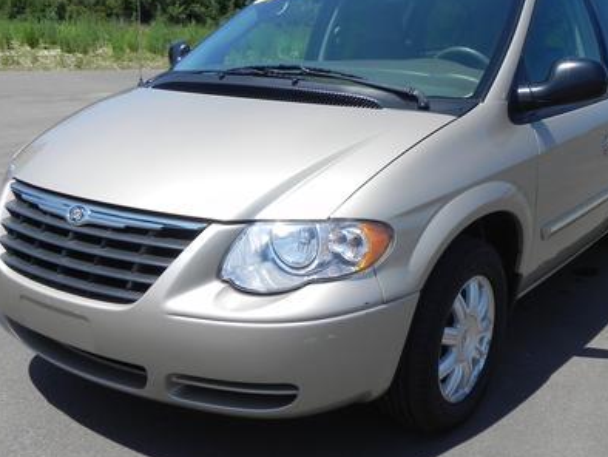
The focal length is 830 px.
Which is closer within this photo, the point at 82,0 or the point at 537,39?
the point at 537,39

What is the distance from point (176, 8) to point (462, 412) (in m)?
51.3

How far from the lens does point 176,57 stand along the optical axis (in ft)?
15.1

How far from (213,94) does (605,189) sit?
2158mm

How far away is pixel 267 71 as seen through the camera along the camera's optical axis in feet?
12.1

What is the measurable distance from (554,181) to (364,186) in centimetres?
134

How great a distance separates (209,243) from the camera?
2.54 meters

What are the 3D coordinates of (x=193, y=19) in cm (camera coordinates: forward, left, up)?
(5393, 709, 1349)

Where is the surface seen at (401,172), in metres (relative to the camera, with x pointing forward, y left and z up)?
(2.72, -0.32, 0.19)

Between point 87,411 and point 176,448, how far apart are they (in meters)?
0.48

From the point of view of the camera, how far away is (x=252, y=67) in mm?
3804

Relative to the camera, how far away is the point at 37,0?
3845cm

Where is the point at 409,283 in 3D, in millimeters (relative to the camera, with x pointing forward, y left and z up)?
(2654, -341, -177)

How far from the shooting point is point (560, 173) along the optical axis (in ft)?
12.0

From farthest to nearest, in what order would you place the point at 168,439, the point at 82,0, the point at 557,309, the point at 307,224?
the point at 82,0
the point at 557,309
the point at 168,439
the point at 307,224

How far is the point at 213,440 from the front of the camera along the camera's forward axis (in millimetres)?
3092

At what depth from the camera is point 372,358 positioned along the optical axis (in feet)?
8.61

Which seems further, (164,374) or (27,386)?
(27,386)

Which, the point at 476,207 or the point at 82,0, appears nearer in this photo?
the point at 476,207

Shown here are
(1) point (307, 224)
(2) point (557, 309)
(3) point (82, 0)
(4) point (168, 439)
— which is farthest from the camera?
(3) point (82, 0)

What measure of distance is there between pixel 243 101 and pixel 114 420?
1347 millimetres

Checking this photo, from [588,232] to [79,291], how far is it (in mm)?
2686

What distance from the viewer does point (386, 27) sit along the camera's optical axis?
3837 millimetres
